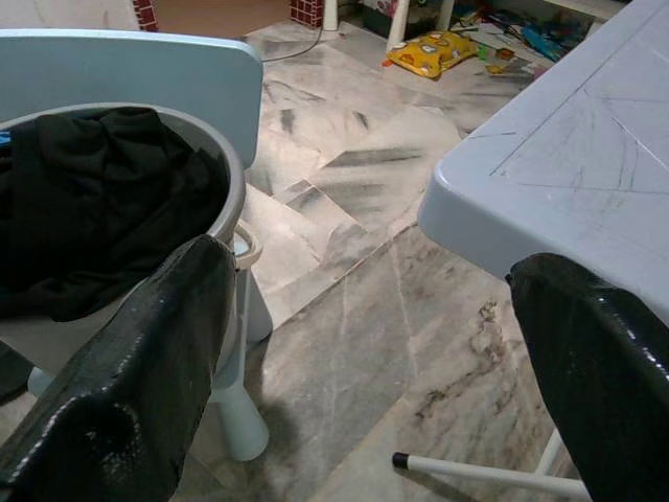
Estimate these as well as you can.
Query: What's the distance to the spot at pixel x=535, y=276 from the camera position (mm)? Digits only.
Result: 90
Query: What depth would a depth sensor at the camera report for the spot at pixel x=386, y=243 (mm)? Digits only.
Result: 1185
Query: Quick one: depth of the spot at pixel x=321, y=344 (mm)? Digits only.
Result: 970
